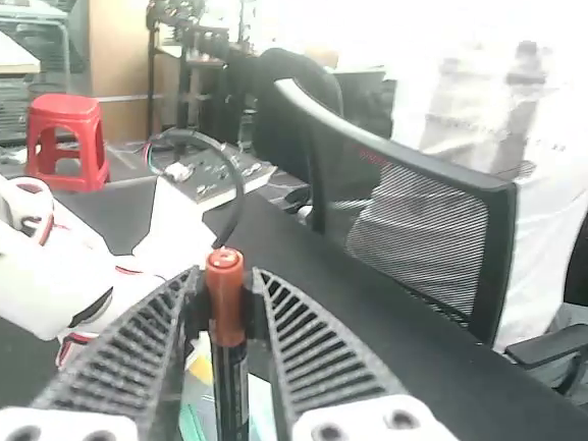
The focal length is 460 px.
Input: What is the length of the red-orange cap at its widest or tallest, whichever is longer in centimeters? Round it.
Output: 3 centimeters
